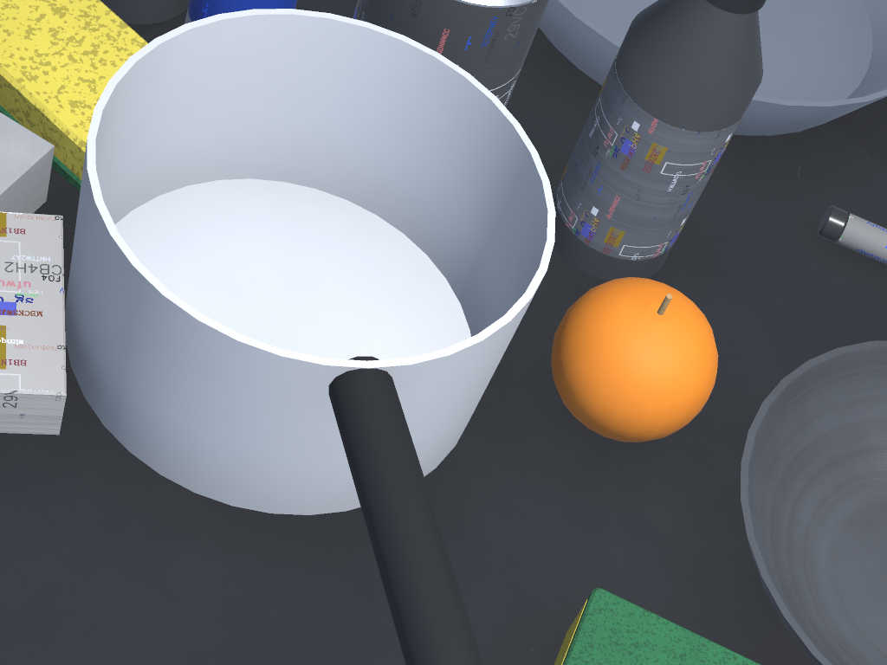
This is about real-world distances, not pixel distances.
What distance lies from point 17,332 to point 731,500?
28.5 centimetres

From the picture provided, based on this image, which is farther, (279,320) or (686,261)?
(686,261)

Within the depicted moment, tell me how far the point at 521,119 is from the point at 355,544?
0.812ft

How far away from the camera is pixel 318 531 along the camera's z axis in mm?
704

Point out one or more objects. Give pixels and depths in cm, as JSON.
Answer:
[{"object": "pot", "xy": [314, 251], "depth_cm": 78.1}]

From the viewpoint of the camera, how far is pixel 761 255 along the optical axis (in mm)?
854

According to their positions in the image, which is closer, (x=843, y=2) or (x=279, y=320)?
(x=279, y=320)

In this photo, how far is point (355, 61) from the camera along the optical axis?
75.0cm

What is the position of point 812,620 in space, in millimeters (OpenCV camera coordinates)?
(140, 109, 725)

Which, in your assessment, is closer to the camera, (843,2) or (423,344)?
(423,344)

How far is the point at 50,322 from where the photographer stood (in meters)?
0.698

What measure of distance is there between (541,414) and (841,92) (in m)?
0.272

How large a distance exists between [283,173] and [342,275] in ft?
0.176

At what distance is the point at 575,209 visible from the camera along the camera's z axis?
803mm

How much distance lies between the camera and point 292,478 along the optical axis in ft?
2.248

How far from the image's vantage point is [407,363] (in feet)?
2.099

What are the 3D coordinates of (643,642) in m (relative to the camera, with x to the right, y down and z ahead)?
(0.070, 0.108, 0.671)

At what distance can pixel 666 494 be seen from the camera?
756 mm
